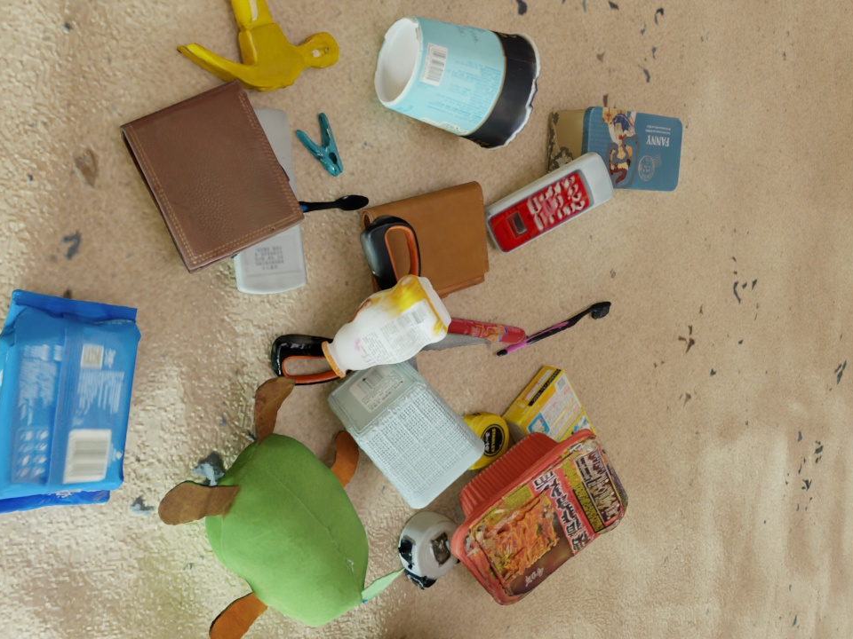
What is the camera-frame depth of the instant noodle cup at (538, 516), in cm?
86.1
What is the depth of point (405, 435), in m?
0.694
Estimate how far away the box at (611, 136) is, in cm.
91.7
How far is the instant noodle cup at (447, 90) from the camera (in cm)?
73.6
